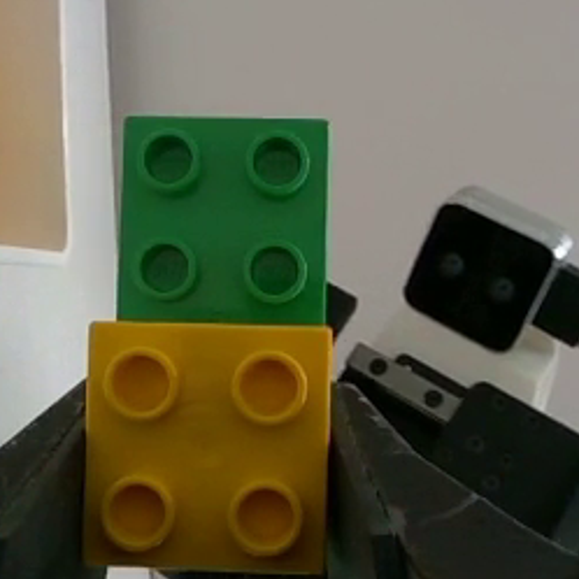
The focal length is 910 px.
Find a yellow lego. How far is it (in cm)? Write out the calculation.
Location: (208, 415)
Endpoints: (204, 568), (210, 324)
Span in the image = √((210 - 204)² + (568 - 324)²) = 244 px
Real span ≈ 3.3 cm
Depth = focal length × real span / span in the image = 910 × 3.3 / 244 = 12.3 cm
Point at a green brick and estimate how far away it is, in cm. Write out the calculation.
Location: (224, 194)
Endpoints: (122, 219), (327, 222)
Span in the image = √((327 - 122)² + (222 - 219)²) = 205 px
Real span ≈ 3.1 cm
Depth = focal length × real span / span in the image = 910 × 3.1 / 205 = 13.8 cm
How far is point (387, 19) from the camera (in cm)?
84.7
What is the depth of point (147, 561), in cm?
12.2
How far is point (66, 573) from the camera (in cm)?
10.4
